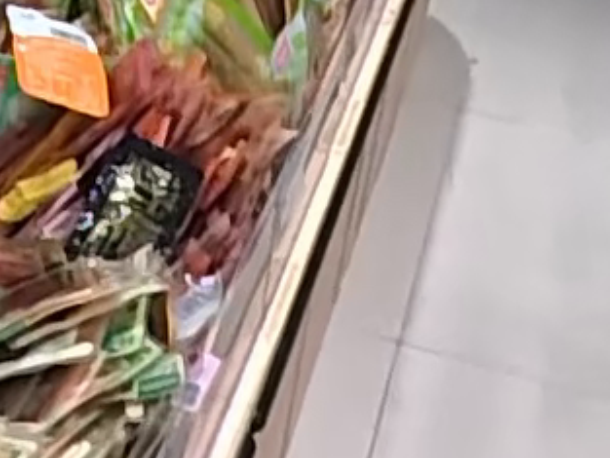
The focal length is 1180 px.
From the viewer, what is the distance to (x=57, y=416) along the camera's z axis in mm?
628

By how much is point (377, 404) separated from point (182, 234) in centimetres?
127.3

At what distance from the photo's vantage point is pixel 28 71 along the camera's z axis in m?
0.82

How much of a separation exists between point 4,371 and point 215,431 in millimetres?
414

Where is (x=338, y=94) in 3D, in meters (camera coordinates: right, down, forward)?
(0.042, -0.176, 1.557)

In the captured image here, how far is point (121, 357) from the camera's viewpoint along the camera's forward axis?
682mm

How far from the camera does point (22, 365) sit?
64.5 centimetres

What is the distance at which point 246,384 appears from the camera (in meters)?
1.07

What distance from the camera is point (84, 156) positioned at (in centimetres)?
85.0

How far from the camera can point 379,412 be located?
6.943ft

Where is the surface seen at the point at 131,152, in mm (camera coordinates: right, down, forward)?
(-127, -56, 852)

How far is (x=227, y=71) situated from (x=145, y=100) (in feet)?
0.43

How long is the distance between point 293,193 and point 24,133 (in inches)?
19.94

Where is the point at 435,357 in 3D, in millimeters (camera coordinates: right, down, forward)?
(237, 238, 2246)

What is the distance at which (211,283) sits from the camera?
78.4 cm

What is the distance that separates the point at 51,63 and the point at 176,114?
0.377 feet

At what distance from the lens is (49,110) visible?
837 millimetres

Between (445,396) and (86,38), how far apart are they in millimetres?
1428
